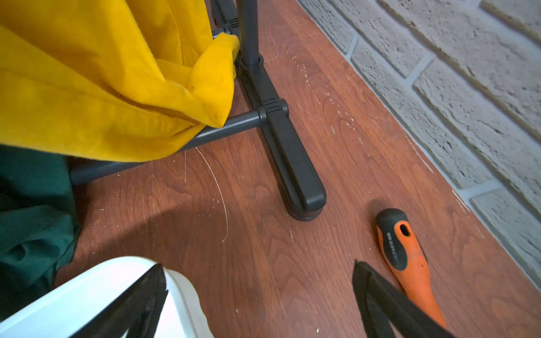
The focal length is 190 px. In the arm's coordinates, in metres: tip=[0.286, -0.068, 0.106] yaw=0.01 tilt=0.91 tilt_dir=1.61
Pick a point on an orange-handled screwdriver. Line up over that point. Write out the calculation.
Orange-handled screwdriver: at (406, 257)
Spot straight below the gripper: (265, 269)
Gap right in the picture ≈ 0.123 m
Gap up in the picture ≈ 0.011 m
Picture right, in the arm's axes = (cos(yaw), sin(yaw)) = (cos(0.01), sin(0.01)) = (1.000, 0.010)
Picture up, in the arm's axes = (-sin(yaw), cos(yaw)) = (-0.010, 1.000)
Move = gap right × picture right + gap up × picture up = 0.123 × (1.000, 0.010) + 0.011 × (-0.010, 1.000) = (0.123, 0.012) m
Target = tip + move = (0.286, -0.068) + (0.123, 0.012) = (0.409, -0.056) m
Length of the move = √(0.123² + 0.012²) = 0.124 m
Lined up before the move (within 0.02 m)? 0.124 ≥ 0.02, so no
